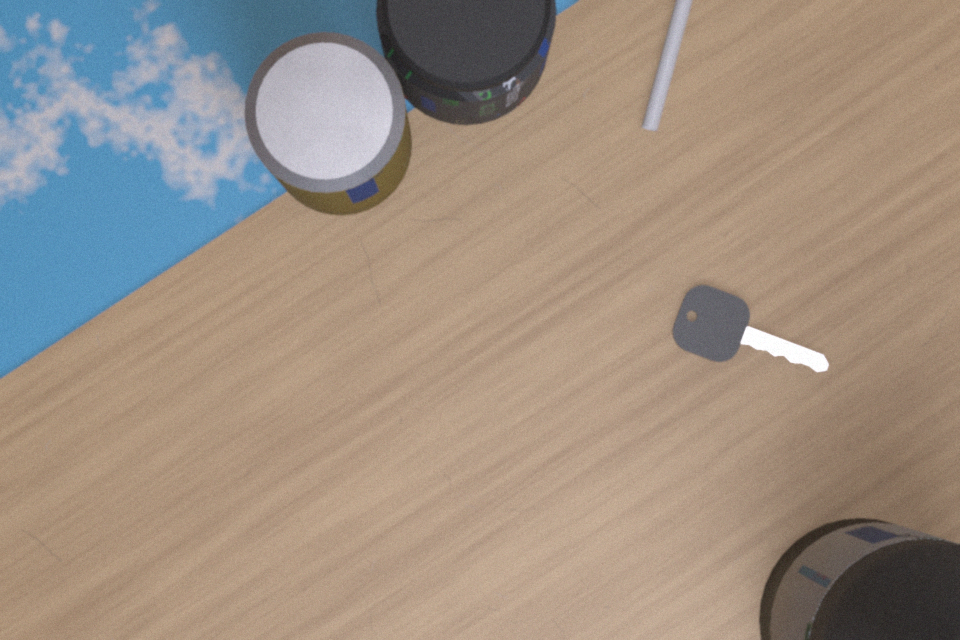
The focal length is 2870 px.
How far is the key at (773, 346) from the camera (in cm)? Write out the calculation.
Physical size ≈ 5.9 cm
Edges: (679, 311), (826, 366)
Apparent size = sqrt((826 - 679)^2 + (366 - 311)^2) = 157 px
Depth = focal length * physical size / apparent size = 2870 * 5.9 / 157 = 107.9 cm
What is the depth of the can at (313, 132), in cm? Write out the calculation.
Physical size ≈ 5.2 cm
Edges: (260, 159), (401, 89)
Apparent size = sqrt((401 - 260)^2 + (159 - 89)^2) = 157 px
Depth = focal length * physical size / apparent size = 2870 * 5.2 / 157 = 95.1 cm
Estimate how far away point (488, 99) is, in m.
0.985
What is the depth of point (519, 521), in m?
1.072
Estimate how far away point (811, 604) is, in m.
0.939
